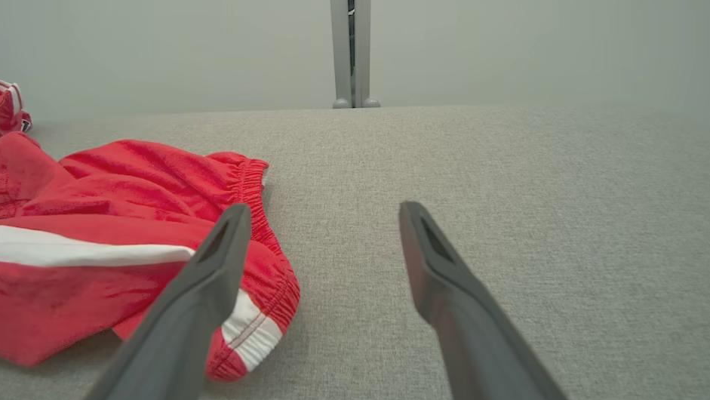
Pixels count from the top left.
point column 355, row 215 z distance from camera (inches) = 11.6
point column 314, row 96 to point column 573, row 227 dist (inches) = 26.5
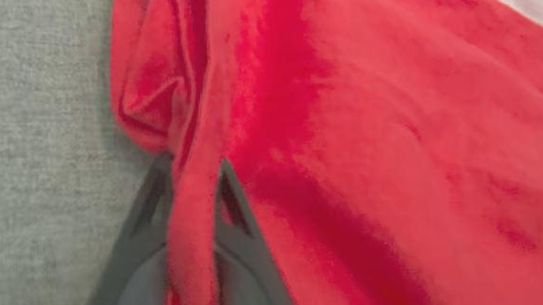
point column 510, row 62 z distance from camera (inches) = 6.6
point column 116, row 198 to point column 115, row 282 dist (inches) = 1.4
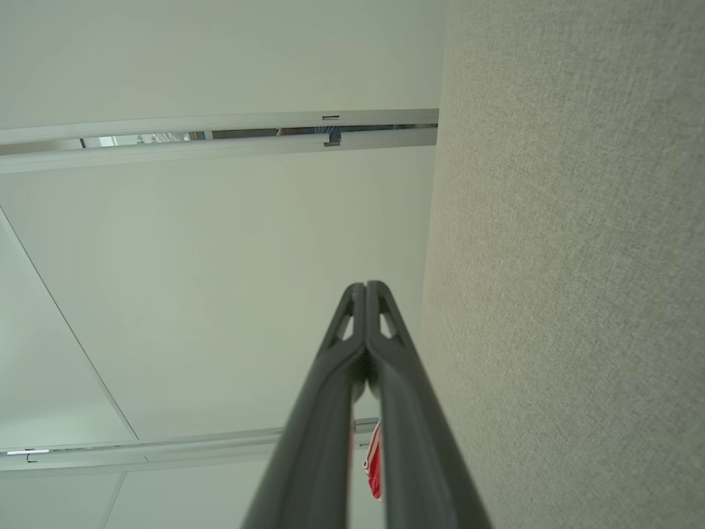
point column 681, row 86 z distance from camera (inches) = 5.4
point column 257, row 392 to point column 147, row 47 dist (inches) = 35.9
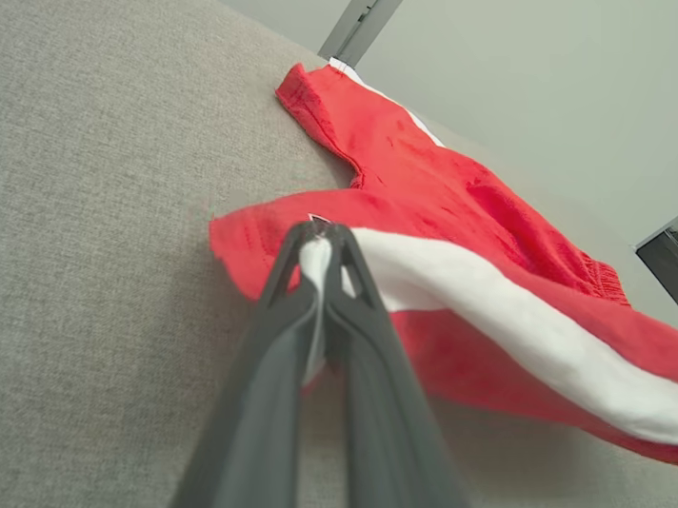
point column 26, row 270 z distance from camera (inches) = 6.1
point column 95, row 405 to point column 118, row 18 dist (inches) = 9.5
